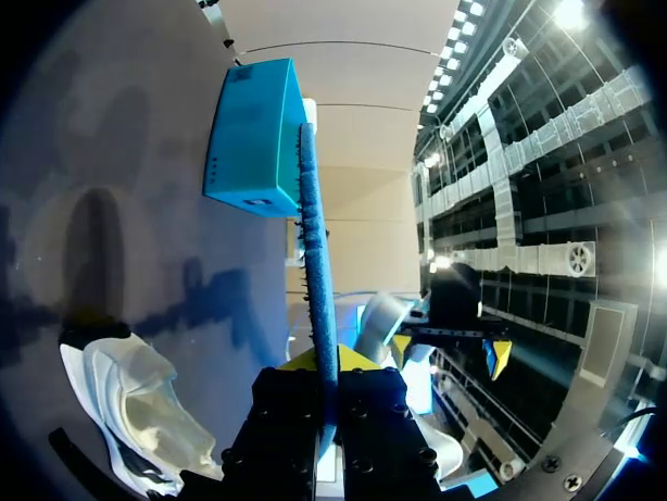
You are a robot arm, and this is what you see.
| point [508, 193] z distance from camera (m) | 3.72 |
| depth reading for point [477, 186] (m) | 4.76 |
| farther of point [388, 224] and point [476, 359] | point [476, 359] |
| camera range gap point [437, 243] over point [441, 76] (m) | 2.78 |
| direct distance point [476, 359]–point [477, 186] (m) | 4.53 |
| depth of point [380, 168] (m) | 2.70 |
